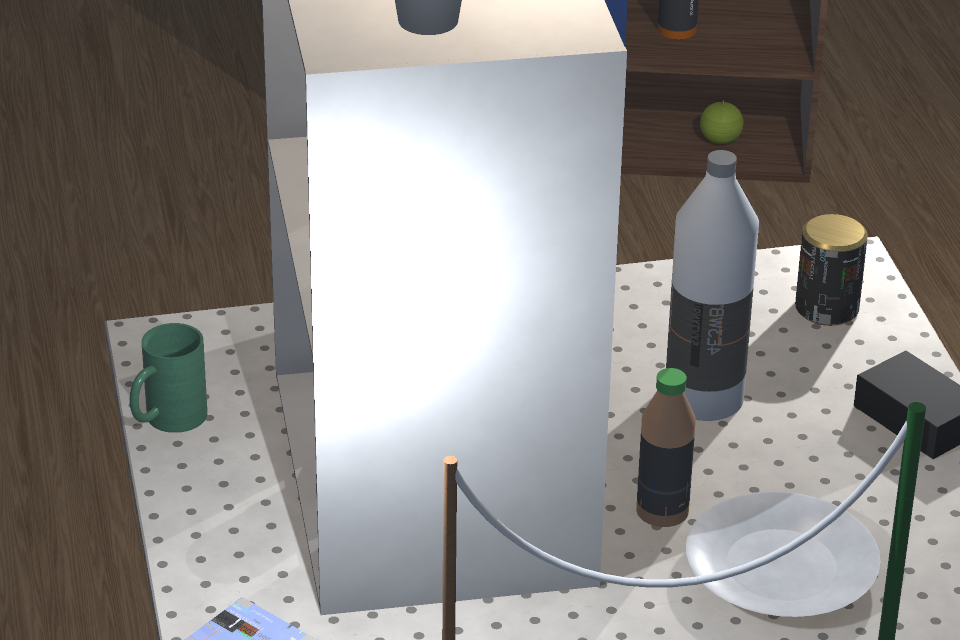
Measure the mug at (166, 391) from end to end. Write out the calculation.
Actual size: about 11.6 cm
Edge pixels: (163, 324), (169, 431)
Size in pixels = sqrt((169 - 163)^2 + (431 - 324)^2) = 107 px
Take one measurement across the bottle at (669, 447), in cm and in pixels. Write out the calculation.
Actual size: about 5.5 cm
Edge pixels: (640, 445), (693, 449)
Size in pixels = sqrt((693 - 640)^2 + (449 - 445)^2) = 53 px
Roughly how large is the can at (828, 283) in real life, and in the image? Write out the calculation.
Actual size: about 12.6 cm
Edge pixels: (824, 324), (837, 215)
Size in pixels = sqrt((837 - 824)^2 + (324 - 215)^2) = 110 px
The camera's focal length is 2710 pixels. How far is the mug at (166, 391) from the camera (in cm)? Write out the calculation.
Depth = focal length * actual size / size in pixels = 2710 * 11.6 / 107 = 293.8 cm
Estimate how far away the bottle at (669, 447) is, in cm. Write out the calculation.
Depth = focal length * actual size / size in pixels = 2710 * 5.5 / 53 = 281.2 cm
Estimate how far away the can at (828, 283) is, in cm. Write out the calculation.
Depth = focal length * actual size / size in pixels = 2710 * 12.6 / 110 = 310.4 cm
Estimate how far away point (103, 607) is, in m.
3.78
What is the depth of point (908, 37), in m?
5.14
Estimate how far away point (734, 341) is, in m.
2.92
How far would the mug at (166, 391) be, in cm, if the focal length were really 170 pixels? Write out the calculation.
Depth = focal length * actual size / size in pixels = 170 * 11.6 / 107 = 18.4 cm
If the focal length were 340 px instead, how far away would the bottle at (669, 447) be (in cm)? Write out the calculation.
Depth = focal length * actual size / size in pixels = 340 * 5.5 / 53 = 35.3 cm
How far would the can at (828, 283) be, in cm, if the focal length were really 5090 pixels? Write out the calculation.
Depth = focal length * actual size / size in pixels = 5090 * 12.6 / 110 = 583.0 cm
